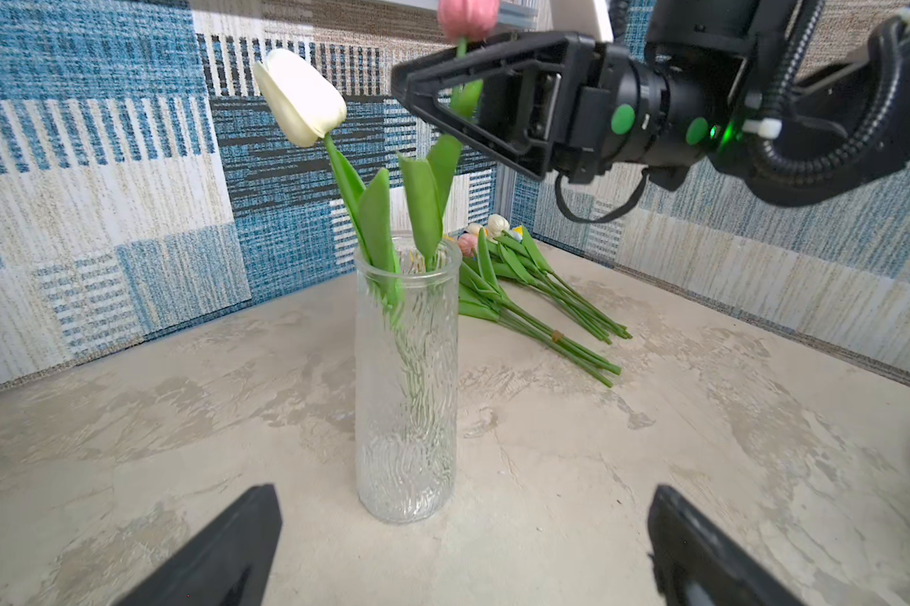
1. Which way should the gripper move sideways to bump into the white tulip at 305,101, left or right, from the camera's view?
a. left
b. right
a
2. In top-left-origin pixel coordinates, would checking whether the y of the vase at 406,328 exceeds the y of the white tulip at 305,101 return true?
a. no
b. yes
b
